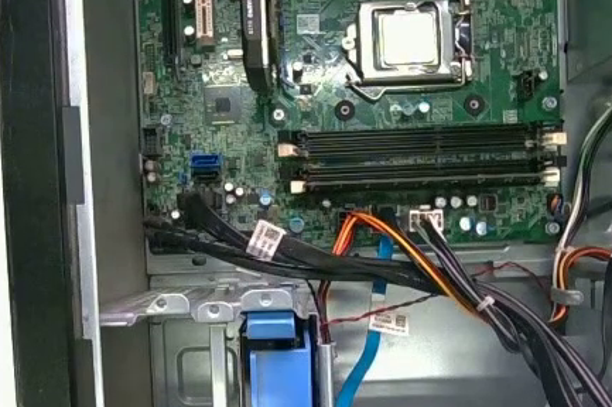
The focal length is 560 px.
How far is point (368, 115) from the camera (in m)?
0.329
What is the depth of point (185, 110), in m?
0.332
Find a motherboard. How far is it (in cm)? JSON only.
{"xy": [338, 64], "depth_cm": 32.8}
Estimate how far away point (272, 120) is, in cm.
33.1
